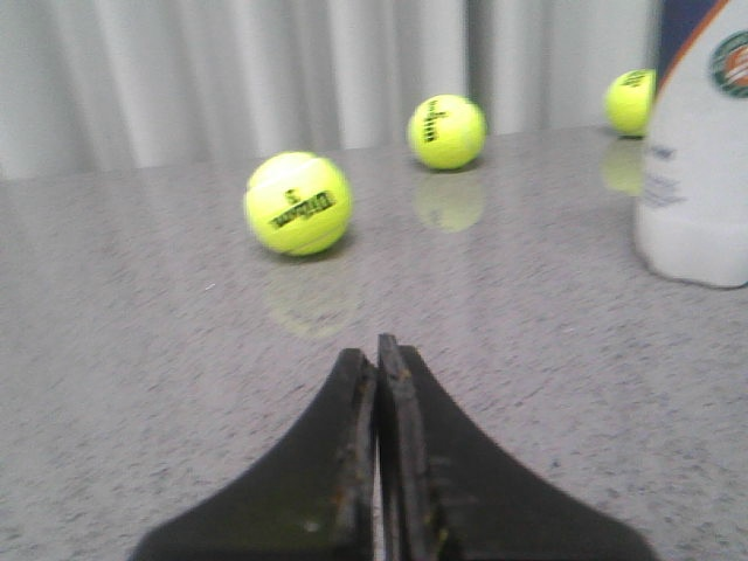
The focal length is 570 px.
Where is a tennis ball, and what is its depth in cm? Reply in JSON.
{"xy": [297, 198], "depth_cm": 35.5}
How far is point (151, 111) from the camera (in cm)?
62.4
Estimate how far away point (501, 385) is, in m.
0.247
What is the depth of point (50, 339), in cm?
31.4
